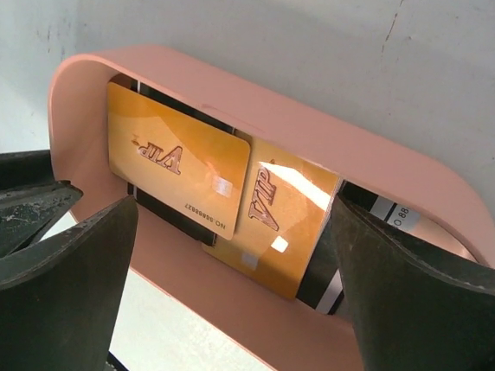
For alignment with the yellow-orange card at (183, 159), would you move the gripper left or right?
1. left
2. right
1

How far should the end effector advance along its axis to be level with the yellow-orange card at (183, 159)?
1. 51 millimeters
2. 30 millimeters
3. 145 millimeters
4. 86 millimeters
2

